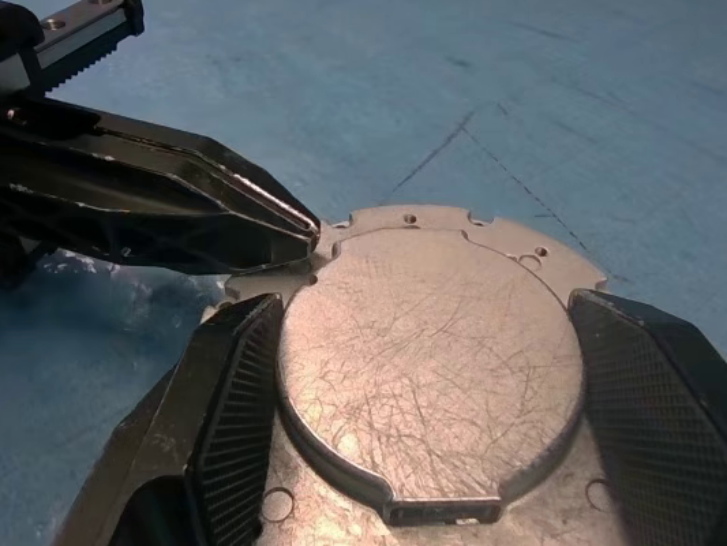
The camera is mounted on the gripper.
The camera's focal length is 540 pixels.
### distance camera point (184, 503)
2.5 in.

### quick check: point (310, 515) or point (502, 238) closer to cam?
Point (310, 515).

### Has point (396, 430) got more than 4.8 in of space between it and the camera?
No.

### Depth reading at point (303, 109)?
8.9 in.

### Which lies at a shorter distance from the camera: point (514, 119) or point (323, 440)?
Point (323, 440).

